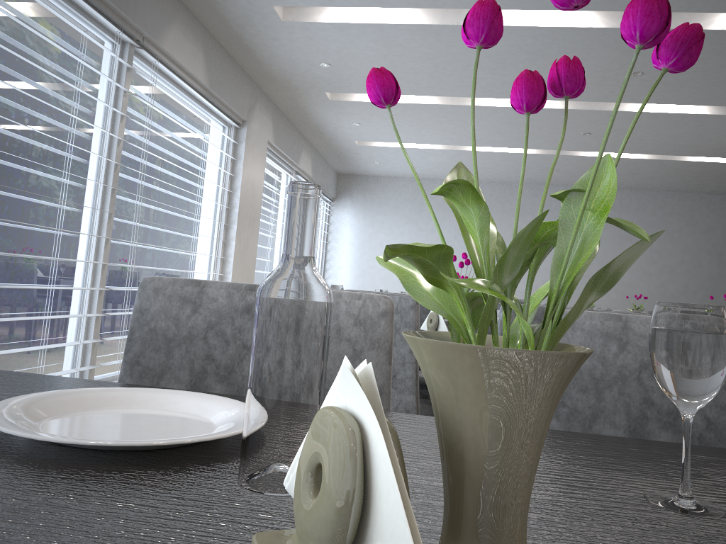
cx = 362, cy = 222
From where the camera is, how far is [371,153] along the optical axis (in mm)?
8012

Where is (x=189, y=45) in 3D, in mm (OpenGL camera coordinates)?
(-1150, 1176, -4160)

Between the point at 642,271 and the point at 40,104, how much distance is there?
8.15m

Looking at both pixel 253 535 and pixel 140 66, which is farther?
pixel 140 66

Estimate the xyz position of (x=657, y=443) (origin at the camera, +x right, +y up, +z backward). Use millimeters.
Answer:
(297, -223, -631)

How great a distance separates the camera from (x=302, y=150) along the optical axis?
7.34 metres

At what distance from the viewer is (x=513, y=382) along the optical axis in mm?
256

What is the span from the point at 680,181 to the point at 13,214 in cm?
788

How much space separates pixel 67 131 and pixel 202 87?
145 centimetres

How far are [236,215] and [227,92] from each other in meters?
1.04

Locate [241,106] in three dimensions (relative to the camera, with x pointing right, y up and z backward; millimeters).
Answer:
(-1011, 966, -5211)

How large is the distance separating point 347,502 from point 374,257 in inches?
361

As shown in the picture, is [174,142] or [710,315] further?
[174,142]

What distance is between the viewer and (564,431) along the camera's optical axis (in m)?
0.65

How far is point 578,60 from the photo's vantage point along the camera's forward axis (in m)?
0.32

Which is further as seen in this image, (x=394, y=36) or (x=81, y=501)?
(x=394, y=36)

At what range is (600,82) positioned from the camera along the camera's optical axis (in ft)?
15.9

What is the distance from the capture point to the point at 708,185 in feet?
27.2

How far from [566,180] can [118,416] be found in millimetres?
8814

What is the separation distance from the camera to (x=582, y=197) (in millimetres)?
268

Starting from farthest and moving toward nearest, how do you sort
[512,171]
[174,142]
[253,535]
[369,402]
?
1. [512,171]
2. [174,142]
3. [253,535]
4. [369,402]

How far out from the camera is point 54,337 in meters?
3.19

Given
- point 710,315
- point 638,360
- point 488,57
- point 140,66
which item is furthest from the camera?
point 488,57
